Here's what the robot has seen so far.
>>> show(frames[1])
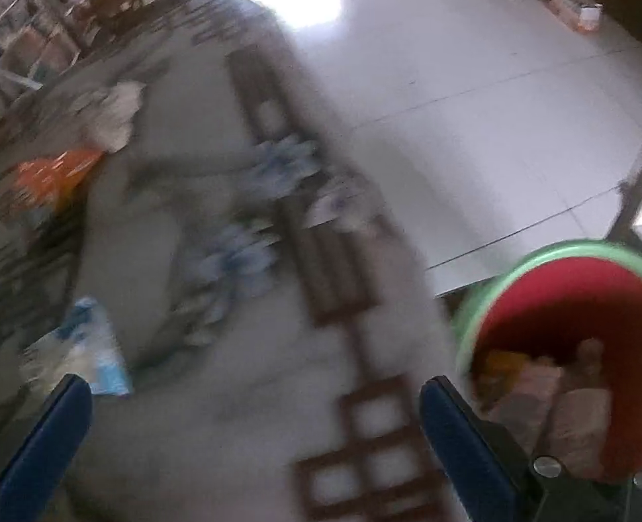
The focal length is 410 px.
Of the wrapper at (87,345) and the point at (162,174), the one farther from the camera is the point at (162,174).
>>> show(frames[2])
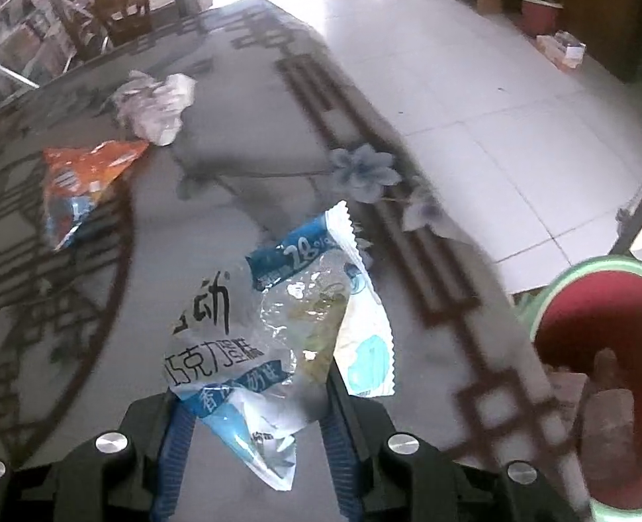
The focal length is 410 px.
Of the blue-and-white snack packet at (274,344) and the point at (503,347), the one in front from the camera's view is the blue-and-white snack packet at (274,344).
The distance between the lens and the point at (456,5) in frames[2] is 2067 mm.
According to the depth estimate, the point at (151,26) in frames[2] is 967 mm from the camera.
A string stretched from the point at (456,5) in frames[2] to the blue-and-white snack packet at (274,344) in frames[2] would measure 2685 mm.
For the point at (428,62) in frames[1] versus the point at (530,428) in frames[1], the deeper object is the point at (428,62) in frames[1].
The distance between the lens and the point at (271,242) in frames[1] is 281 mm.
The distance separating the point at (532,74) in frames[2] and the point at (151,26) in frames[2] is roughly 1643 mm.
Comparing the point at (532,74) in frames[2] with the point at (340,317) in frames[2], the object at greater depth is the point at (532,74) in frames[2].
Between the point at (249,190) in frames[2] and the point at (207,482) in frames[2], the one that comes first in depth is the point at (207,482) in frames[2].
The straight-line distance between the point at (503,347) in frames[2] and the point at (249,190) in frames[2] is 225 mm.
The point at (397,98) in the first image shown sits 1415 mm from the camera.
